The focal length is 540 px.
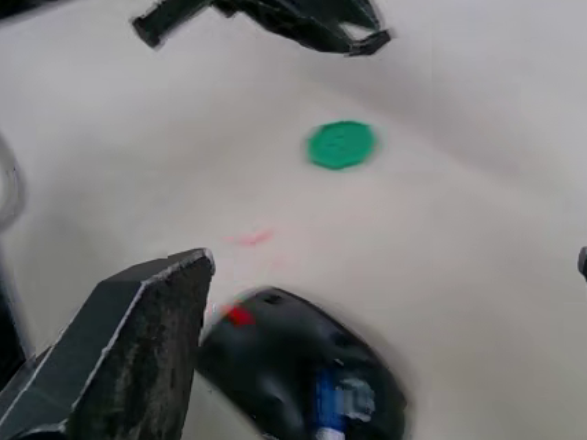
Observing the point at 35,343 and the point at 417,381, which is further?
the point at 35,343

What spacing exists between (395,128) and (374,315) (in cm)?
15.1

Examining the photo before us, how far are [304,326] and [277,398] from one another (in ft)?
0.110

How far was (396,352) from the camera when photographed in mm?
248

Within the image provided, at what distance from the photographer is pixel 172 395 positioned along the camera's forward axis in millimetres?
81

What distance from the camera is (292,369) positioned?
0.222 m

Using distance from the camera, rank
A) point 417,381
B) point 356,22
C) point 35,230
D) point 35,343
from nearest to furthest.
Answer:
point 356,22, point 417,381, point 35,343, point 35,230

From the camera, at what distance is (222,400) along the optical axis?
251 mm

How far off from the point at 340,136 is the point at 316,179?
0.138 feet

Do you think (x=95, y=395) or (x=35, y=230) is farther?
(x=35, y=230)

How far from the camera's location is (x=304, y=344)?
0.751 feet

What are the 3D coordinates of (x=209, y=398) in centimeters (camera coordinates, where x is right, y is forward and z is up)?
(-3.9, 25.4, -8.4)

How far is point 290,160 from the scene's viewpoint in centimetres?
36.1

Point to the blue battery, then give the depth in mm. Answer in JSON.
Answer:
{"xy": [329, 407], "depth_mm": 209}

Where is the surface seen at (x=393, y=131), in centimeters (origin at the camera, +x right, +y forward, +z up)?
(6.8, 36.1, 6.0)

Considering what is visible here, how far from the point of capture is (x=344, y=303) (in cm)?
27.2

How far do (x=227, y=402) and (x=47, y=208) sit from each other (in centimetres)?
21.4

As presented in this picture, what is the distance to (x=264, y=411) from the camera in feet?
0.719
